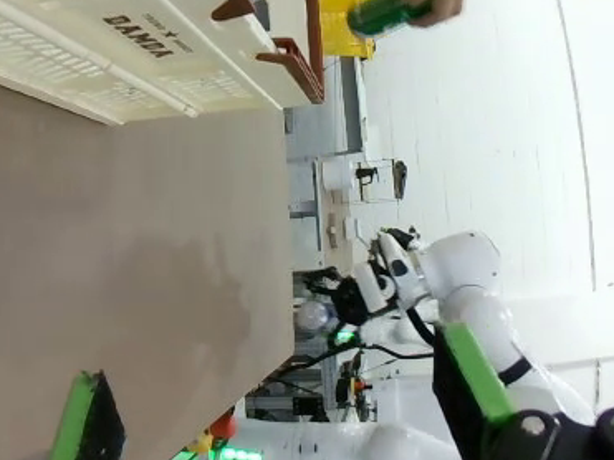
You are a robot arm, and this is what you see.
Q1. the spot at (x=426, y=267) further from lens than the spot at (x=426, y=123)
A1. no

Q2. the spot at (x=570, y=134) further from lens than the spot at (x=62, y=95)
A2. yes

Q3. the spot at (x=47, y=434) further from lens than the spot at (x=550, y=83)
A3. no

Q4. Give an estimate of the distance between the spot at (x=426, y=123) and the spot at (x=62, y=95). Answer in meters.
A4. 4.54

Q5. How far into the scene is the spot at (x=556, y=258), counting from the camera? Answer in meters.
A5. 4.55

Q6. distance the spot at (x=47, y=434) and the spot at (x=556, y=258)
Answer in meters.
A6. 4.69

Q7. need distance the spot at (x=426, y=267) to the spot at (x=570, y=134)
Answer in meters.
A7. 4.08

